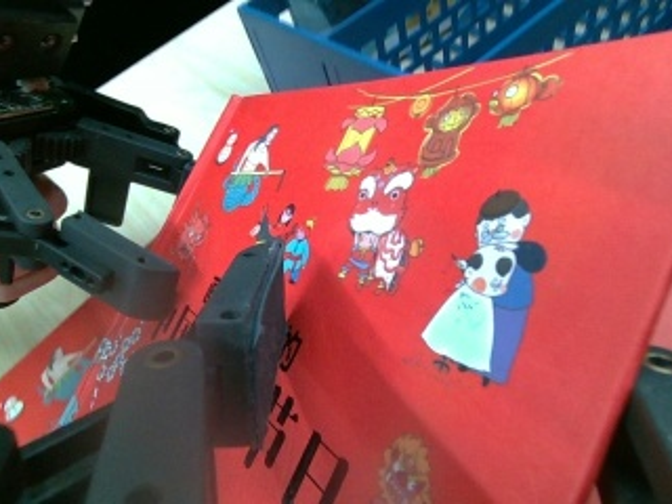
**Question:** How much more depth does pixel (190, 137) have than pixel (26, 391)?
**Answer:** 13.5 cm.

**Question:** How far does the camera sit from pixel (229, 303)?
**Answer:** 7.3 cm.

**Question:** Please verify whether the lens is less than 20 cm from pixel (318, 257).
**Answer:** Yes.

**Question:** Pixel (229, 303) to pixel (250, 158), how far?
**Answer:** 9.9 cm.

**Question:** Tell me the distance from the viewpoint to pixel (250, 158).
**Answer:** 16.2 cm.

**Question:** Estimate how far from the lens pixel (242, 116) is.
**Answer:** 18.1 cm.

